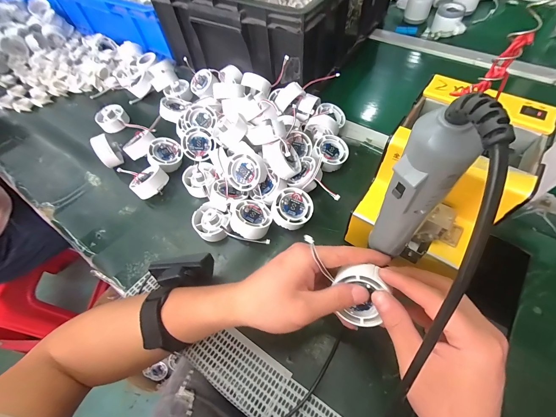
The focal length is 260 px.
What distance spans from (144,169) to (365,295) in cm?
38.7

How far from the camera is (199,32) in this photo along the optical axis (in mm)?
502

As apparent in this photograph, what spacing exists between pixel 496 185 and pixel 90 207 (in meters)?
0.512

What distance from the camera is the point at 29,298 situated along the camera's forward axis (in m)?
0.728

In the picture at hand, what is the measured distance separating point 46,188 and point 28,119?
0.821 ft

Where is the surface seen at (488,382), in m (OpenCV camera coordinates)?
(0.139, 0.115, 0.174)

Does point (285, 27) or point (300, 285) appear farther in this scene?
point (285, 27)

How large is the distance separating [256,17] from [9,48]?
0.684 m

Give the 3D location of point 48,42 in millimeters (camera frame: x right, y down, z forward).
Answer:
(-609, -440, 696)

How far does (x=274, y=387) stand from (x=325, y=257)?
15.9 cm

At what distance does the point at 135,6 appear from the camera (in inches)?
21.55

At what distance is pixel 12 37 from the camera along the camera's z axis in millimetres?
674

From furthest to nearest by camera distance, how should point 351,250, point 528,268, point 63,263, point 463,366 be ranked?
point 63,263, point 528,268, point 351,250, point 463,366

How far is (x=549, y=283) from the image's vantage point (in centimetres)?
31.2

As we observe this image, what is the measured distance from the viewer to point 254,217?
1.182 feet

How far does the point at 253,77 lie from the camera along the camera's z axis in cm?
47.0

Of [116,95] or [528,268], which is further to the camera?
[116,95]

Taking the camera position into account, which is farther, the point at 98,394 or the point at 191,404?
the point at 98,394

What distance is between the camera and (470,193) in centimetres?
24.7

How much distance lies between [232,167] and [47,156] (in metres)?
0.417

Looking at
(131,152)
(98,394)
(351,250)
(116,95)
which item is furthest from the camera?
(98,394)

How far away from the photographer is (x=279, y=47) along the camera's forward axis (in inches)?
16.97

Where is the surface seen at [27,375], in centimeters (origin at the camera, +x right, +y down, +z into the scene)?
(-25.4, 16.9, 26.6)
